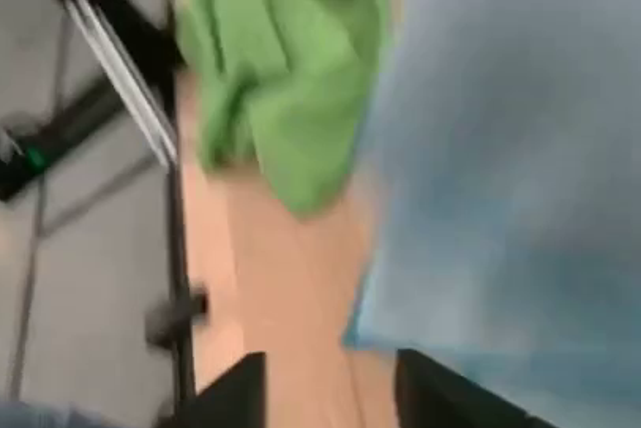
Q: Which direction and how far sideways to align the fingertips with the green cloth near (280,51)? Answer in a sentence.
A: The left/right gap between the gripper fingers and the green cloth measures 1.1 centimeters to the left.
Q: What advance is still needed to bring the fingertips level with the green cloth? Answer in a sentence.
A: The axial distance from the jaws to the green cloth is 30.4 centimeters.
Q: wrist view, fingers at the green cloth, up or down? Answer in a sentence.
A: The gripper, to aim squarely at the green cloth, must move in the image up.
